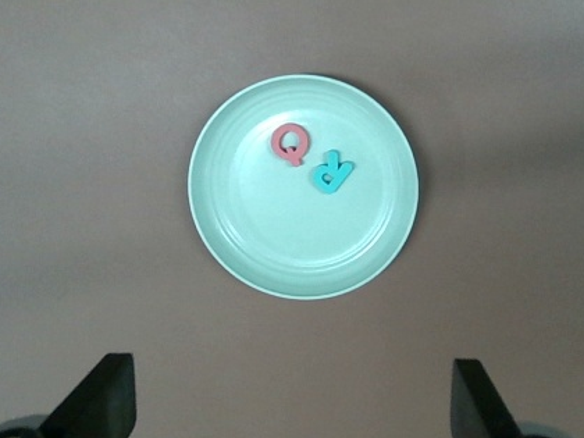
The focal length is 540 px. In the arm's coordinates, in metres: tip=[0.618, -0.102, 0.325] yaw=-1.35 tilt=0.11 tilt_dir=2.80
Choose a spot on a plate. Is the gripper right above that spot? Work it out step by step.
Plate: pixel (303, 185)
Going straight down, the gripper lands at: (337, 187)
Gap right in the picture ≈ -0.030 m
Gap up in the picture ≈ 0.000 m
Picture right, in the arm's axes = (cos(yaw), sin(yaw)) = (cos(-1.35), sin(-1.35)) = (0.219, -0.976)
Picture up, in the arm's axes = (-sin(yaw), cos(yaw)) = (0.976, 0.219)
Move = gap right · picture right + gap up · picture up = -0.030 · (0.219, -0.976) + 0.000 · (0.976, 0.219) = (-0.007, 0.029) m
New position = tip + move = (0.618, -0.102) + (-0.007, 0.029) = (0.611, -0.073) m
Distance to move = √((-0.007)² + 0.029²) = 0.030 m
Lined up (within 0.02 m)? 0.030 ≥ 0.02, so no
